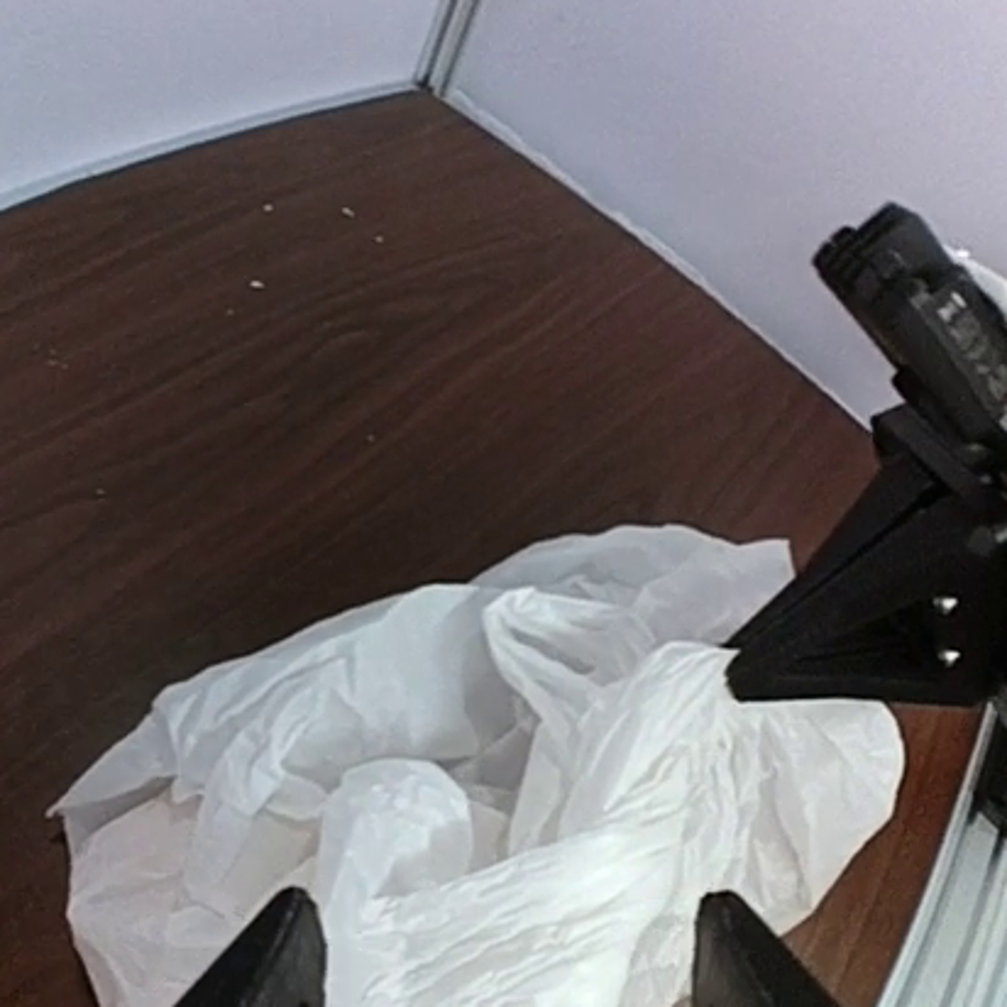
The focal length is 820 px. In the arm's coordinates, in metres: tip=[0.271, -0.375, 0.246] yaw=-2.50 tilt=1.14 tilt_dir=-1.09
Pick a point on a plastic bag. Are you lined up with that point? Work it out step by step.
Plastic bag: at (509, 773)
Spot straight below the gripper: (380, 987)
Error right in the image ≈ 0.038 m
Error up in the image ≈ 0.066 m
Image right, in the arm's axes = (cos(yaw), sin(yaw)) = (cos(-2.50), sin(-2.50)) = (-0.801, -0.598)
Image up, in the arm's axes = (-sin(yaw), cos(yaw)) = (0.598, -0.801)
Move = error right × image right + error up × image up = 0.038 × (-0.801, -0.598) + 0.066 × (0.598, -0.801) = (0.009, -0.076) m
Goal = tip + move = (0.271, -0.375) + (0.009, -0.076) = (0.280, -0.451) m
Length of the move = √(0.009² + (-0.076)²) = 0.077 m
Lined up (within 0.02 m)? 0.077 ≥ 0.02, so no
